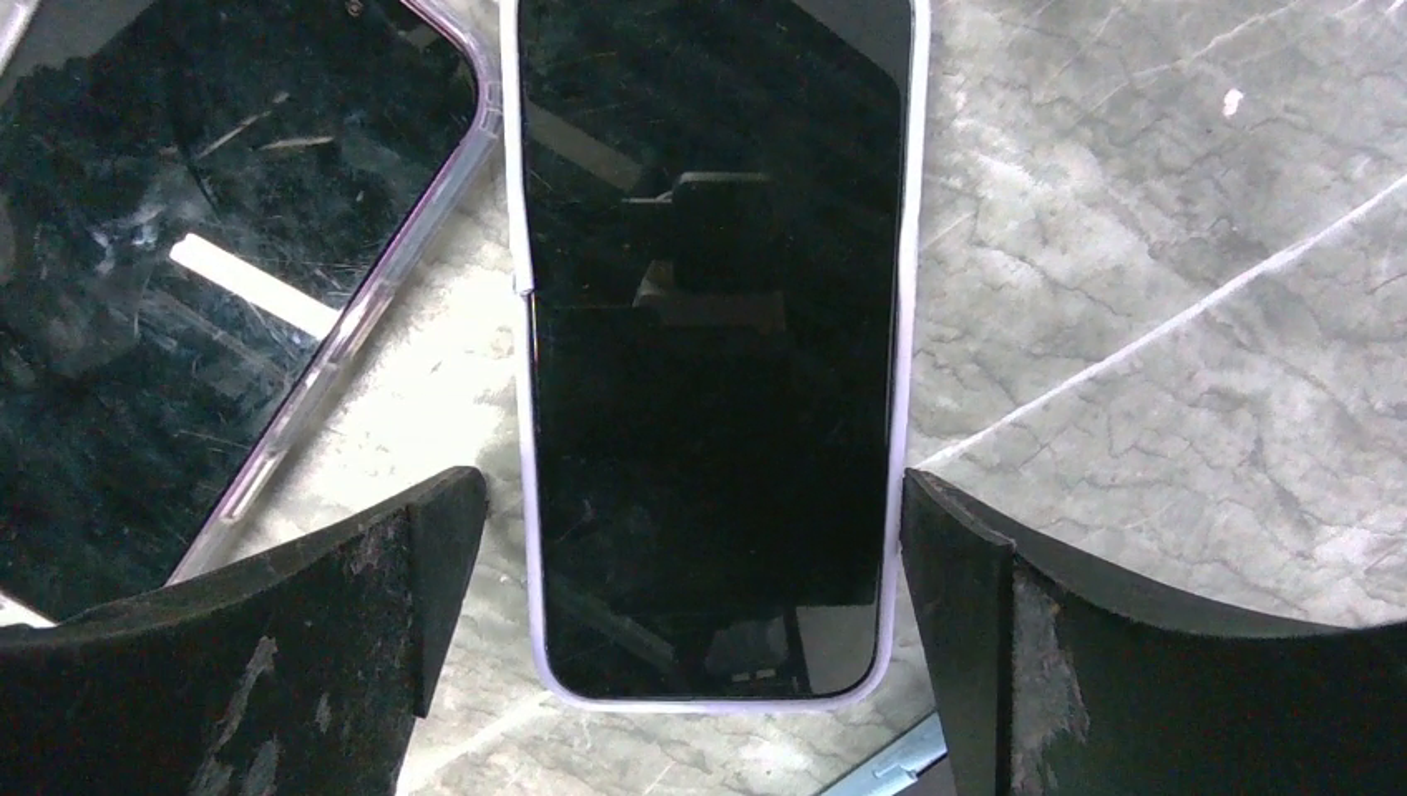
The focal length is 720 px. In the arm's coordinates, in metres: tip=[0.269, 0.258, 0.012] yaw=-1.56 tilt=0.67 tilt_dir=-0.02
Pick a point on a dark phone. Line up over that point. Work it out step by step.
Dark phone: at (715, 115)
Spot straight below the gripper: (688, 484)
Offset right in the image ≈ 0.006 m
Offset up in the image ≈ 0.071 m
Image right, in the arm's axes = (cos(yaw), sin(yaw)) = (cos(-1.56), sin(-1.56)) = (0.011, -1.000)
Image up, in the arm's axes = (-sin(yaw), cos(yaw)) = (1.000, 0.011)
Move = offset right * image right + offset up * image up = 0.006 * (0.011, -1.000) + 0.071 * (1.000, 0.011) = (0.071, -0.005) m
Goal = tip + move = (0.269, 0.258) + (0.071, -0.005) = (0.340, 0.253) m
Length of the move = sqrt(0.071^2 + (-0.005)^2) = 0.071 m
Already lined up (within 0.02 m)? 0.071 >= 0.02, so no
